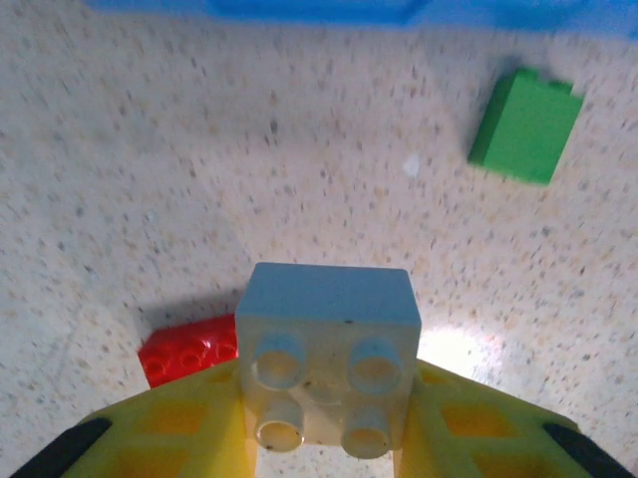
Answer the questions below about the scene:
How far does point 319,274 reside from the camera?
0.275 ft

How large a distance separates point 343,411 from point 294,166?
4.61 inches

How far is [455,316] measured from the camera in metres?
0.192

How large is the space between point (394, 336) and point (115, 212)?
150 mm

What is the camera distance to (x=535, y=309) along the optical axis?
0.632ft

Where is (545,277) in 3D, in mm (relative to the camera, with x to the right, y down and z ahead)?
(111, 19, 189)

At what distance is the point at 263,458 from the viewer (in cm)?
20.6

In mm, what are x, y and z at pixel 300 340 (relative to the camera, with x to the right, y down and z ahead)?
(-3, 19, 71)

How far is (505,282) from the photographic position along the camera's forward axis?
18.9cm

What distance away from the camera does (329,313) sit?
0.071 metres

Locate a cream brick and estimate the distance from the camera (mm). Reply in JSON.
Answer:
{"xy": [329, 320], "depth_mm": 69}

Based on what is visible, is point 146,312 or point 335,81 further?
point 146,312

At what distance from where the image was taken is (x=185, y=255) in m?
0.179

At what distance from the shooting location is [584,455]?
0.054m

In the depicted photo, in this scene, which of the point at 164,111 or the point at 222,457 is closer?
the point at 222,457

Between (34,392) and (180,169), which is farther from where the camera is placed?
(34,392)

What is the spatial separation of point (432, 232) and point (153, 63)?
0.142 m

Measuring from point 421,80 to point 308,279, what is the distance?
0.123 meters
